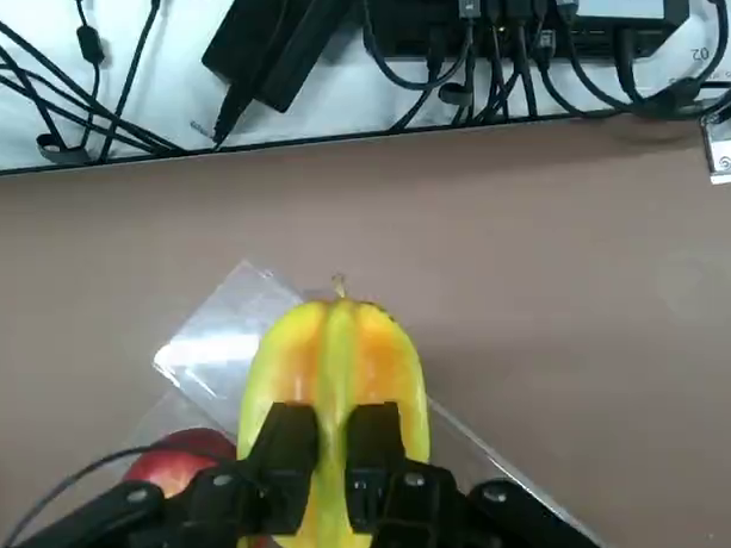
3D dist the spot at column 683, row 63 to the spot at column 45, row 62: 54.6 centimeters
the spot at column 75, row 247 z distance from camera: 39.0 centimeters
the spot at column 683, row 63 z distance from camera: 41.2 centimeters
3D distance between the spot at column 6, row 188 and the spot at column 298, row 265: 26.4 centimeters
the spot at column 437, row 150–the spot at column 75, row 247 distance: 32.0 centimeters
